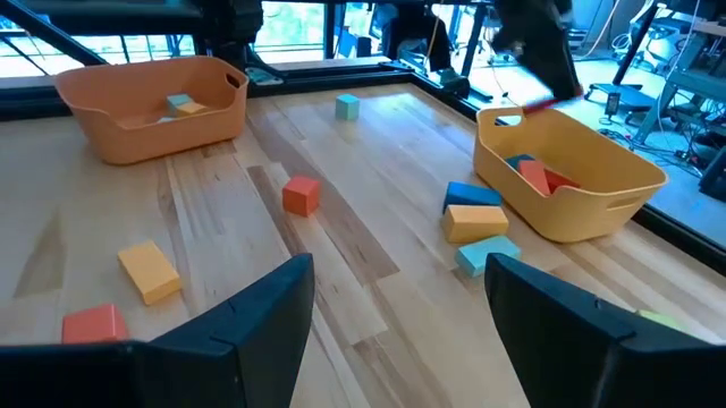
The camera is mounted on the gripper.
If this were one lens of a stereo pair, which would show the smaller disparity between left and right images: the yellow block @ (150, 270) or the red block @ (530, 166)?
the red block
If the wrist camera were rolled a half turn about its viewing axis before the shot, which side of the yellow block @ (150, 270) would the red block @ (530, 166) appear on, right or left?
left
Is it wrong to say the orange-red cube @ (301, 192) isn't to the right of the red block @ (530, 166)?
no
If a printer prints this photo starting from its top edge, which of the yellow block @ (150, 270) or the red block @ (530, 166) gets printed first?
the red block
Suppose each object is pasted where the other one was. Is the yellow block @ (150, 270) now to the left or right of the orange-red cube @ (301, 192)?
right
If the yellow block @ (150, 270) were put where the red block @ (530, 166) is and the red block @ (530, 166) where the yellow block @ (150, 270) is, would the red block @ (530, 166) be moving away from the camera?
no
